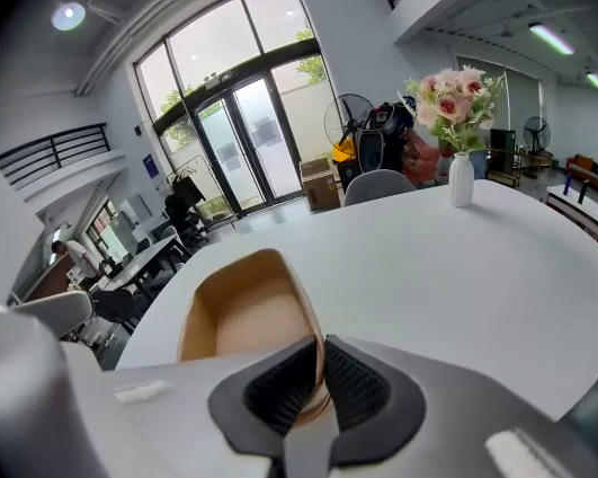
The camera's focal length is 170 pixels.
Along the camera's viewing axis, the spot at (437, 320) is 15.8 centimetres out.
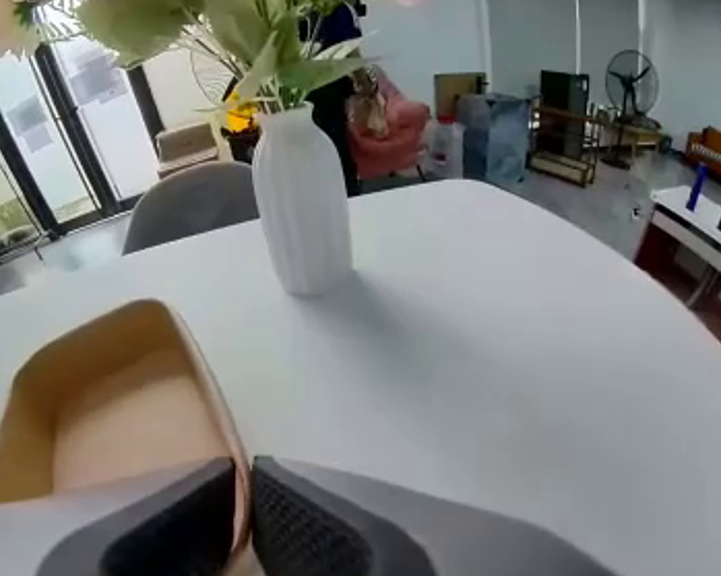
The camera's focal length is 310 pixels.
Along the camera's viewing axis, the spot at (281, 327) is 20.8 centimetres out.
